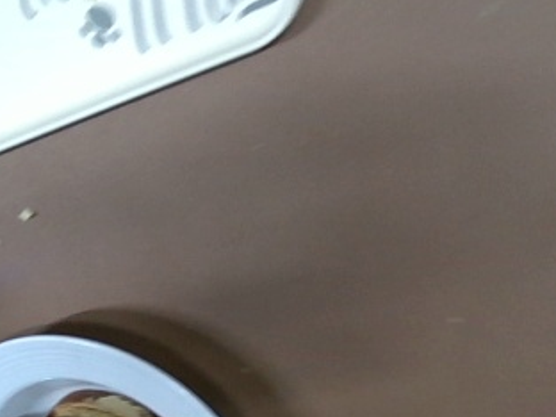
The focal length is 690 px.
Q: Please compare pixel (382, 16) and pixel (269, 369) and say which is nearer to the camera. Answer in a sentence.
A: Of pixel (382, 16) and pixel (269, 369), the lower depth value goes to pixel (382, 16).
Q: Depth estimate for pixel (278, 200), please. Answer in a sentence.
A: From where the picture was taken, pixel (278, 200) is about 33.9 cm away.
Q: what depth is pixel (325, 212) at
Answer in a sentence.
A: Pixel (325, 212) has a depth from the camera of 33.3 cm.
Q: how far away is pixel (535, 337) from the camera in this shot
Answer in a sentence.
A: Pixel (535, 337) is at a depth of 32.0 cm.
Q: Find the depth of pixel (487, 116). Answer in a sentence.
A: The camera sees pixel (487, 116) at a depth of 29.9 cm.
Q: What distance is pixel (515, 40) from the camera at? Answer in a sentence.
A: Looking through the camera, pixel (515, 40) is about 28.8 cm away.
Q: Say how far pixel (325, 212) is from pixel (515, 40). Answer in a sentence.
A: Pixel (325, 212) and pixel (515, 40) sit about 11.3 cm from each other.
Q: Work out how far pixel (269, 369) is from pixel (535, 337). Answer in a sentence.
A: The estimated distance from pixel (535, 337) to pixel (269, 369) is 13.7 cm.
